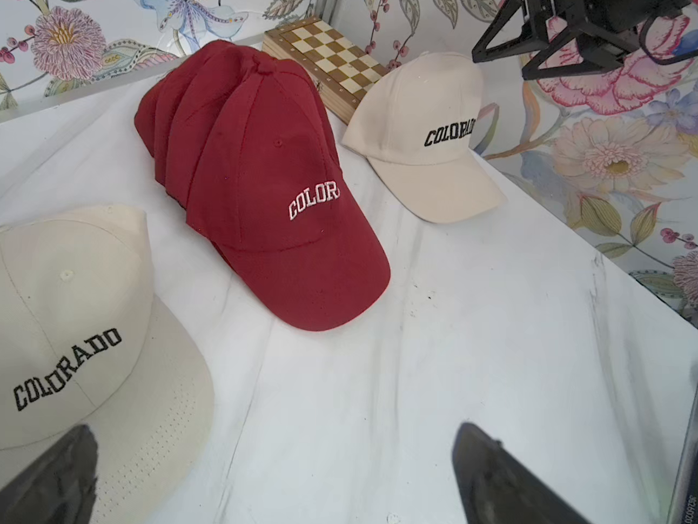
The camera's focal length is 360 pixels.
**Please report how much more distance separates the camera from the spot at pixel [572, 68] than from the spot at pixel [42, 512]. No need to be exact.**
Just about 35 cm.

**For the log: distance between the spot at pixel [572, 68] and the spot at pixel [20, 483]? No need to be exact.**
It's about 52 cm.

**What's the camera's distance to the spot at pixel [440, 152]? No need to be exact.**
54 cm, roughly.

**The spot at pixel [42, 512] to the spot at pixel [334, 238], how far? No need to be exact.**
approx 31 cm

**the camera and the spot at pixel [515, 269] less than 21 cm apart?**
no

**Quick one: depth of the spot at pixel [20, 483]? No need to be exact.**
The depth is 6 cm.

